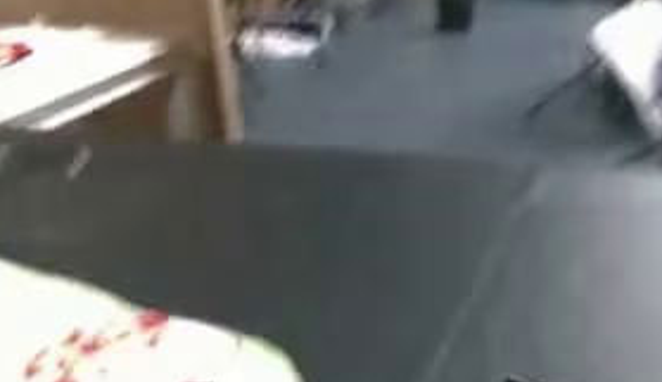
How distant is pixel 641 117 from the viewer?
10.971 feet

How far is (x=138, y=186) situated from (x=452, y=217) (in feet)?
0.839

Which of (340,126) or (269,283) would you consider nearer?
(269,283)

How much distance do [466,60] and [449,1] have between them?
948mm

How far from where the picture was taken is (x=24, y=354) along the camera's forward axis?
35.8 centimetres

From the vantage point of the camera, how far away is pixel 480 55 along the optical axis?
180.93 inches

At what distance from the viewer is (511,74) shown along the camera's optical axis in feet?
13.767

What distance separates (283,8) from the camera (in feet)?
18.357

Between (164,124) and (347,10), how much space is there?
4836 millimetres

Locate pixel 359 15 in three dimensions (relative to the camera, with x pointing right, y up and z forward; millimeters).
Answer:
(220, 1354, 6099)

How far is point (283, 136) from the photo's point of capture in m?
3.395

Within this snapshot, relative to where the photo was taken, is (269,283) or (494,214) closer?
(269,283)

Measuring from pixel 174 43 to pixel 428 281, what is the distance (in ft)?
3.017

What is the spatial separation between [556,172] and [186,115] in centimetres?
89.2

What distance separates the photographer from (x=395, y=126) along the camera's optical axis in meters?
3.456

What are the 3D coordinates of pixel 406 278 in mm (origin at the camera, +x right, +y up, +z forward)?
(45, -53, 467)

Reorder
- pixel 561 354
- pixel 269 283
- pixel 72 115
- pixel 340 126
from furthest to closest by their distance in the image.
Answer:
pixel 340 126 → pixel 72 115 → pixel 269 283 → pixel 561 354

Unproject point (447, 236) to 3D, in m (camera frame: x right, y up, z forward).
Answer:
(0.076, -0.030, 0.514)

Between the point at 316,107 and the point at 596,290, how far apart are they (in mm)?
3367

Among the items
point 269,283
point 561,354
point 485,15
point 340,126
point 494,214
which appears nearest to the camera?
point 561,354

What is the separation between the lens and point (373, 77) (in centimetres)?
431.3

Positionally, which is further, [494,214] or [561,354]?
[494,214]

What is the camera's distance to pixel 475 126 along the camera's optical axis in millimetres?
3388
